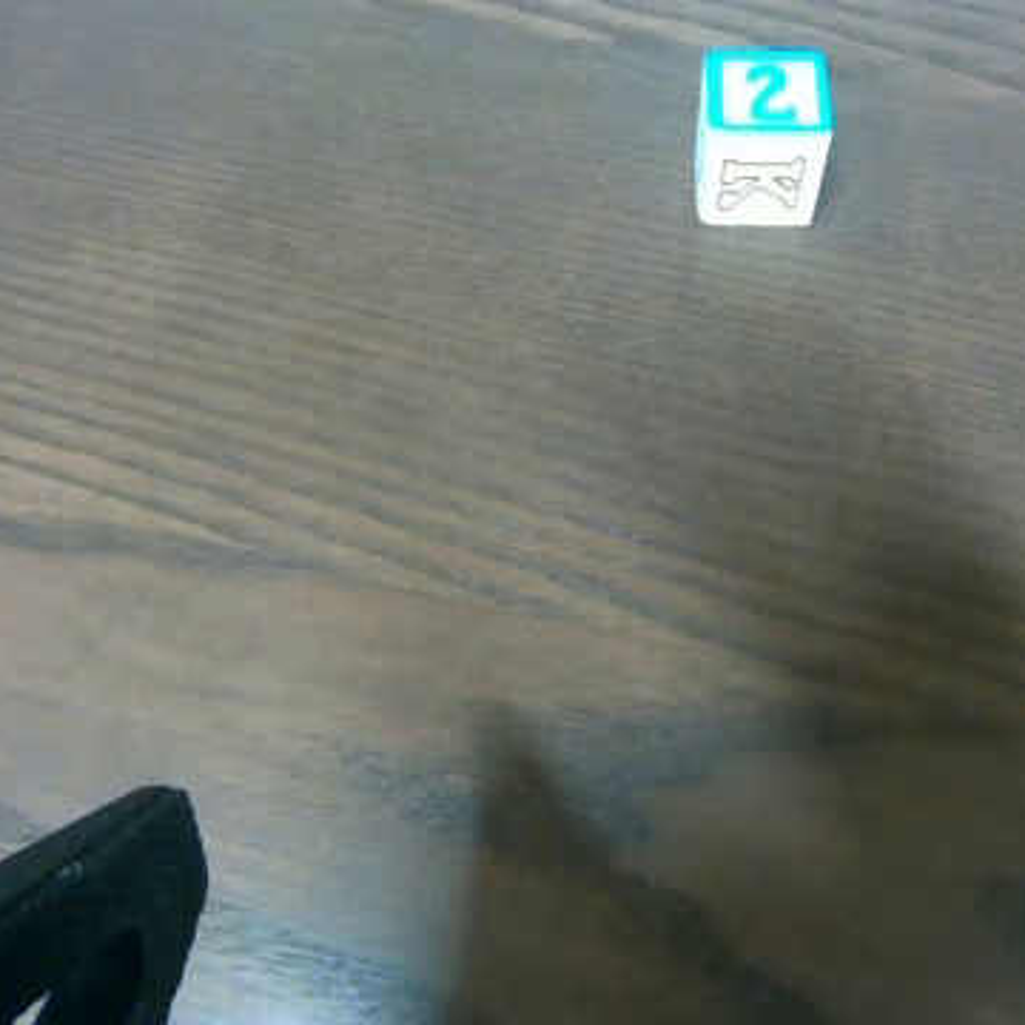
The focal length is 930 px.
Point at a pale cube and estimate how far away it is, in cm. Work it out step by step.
Position in the image: (764, 89)
Edges: (700, 134), (830, 139)
Span in pixels = √((830 - 700)² + (139 - 134)²) = 130 px
Actual span ≈ 3.0 cm
Depth = focal length · actual span / span in pixels = 930 · 3.0 / 130 = 21.5 cm
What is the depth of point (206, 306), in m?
0.226
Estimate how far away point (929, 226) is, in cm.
23.7
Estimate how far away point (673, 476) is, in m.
0.204
